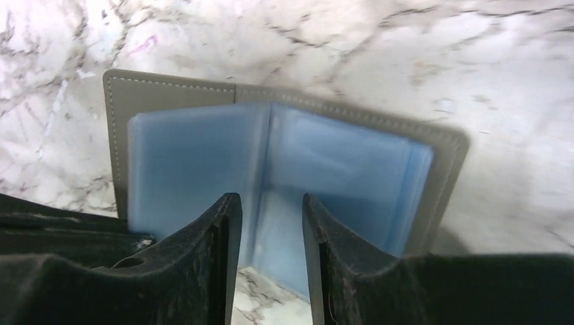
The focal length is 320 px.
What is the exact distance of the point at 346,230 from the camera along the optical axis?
0.322 feet

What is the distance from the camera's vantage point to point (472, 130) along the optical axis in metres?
0.121

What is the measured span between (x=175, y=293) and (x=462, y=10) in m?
0.124

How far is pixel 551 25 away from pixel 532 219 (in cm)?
6.8

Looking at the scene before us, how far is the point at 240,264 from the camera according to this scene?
18.8 cm

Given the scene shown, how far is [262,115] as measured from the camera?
0.150m

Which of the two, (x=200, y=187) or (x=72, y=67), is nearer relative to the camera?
(x=200, y=187)

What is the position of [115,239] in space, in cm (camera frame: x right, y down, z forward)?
(-6.8, 3.1, 12.7)

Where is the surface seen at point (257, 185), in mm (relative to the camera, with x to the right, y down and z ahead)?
(-15, 12, 164)

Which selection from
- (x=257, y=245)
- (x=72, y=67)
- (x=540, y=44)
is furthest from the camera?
(x=72, y=67)

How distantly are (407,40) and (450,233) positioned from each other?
8.1cm

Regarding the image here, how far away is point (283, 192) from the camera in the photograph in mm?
160

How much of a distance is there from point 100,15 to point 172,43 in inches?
2.18

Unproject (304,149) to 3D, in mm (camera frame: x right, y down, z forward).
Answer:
(8, -6, 149)

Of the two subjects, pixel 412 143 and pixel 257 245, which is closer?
pixel 412 143

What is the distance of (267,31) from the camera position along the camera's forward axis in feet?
0.472

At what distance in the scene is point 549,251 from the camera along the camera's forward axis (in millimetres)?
122

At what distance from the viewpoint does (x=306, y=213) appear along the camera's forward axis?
0.130 metres

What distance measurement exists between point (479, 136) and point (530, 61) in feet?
0.095

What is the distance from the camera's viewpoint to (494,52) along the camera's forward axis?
111mm

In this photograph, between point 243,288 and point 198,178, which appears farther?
point 243,288

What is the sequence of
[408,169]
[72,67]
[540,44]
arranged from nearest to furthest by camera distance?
[540,44] → [408,169] → [72,67]

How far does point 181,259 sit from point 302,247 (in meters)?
0.101
